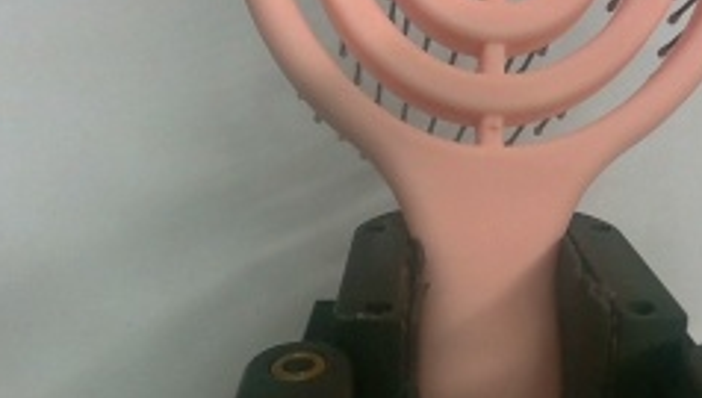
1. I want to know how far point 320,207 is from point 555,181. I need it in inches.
It's about 3.6 in.
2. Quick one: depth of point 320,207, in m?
Maybe 0.163 m.
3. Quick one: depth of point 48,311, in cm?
15.9 cm, roughly.
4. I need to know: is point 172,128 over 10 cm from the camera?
yes
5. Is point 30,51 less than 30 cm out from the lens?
yes
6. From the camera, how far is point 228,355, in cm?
Roughly 15.2 cm.
